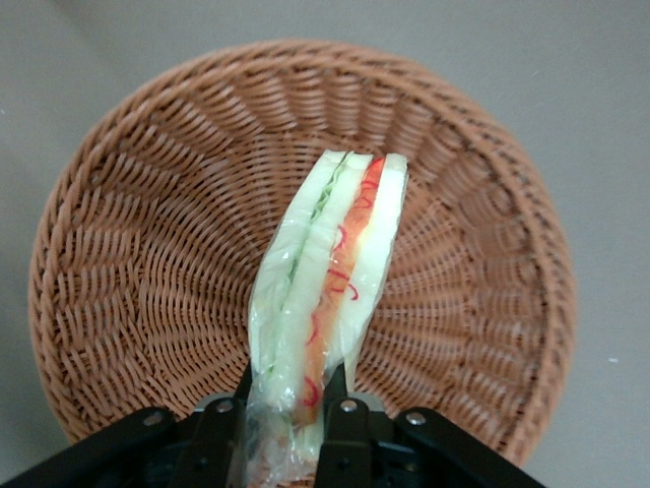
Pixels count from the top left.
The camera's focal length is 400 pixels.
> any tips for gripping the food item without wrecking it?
Close the jaws gently with low force, since the bread is soft and the clear wrap can slip or tear.
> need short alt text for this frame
Black gripper with a wrapped sandwich above a wicker basket.
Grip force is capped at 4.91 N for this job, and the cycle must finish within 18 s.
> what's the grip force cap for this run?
The grip force is capped at 4.91 N.
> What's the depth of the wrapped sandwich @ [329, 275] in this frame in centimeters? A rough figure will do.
16 cm
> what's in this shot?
A sandwich in clear wrap sits between black gripper jaws over a round brown woven basket on a grey surface.
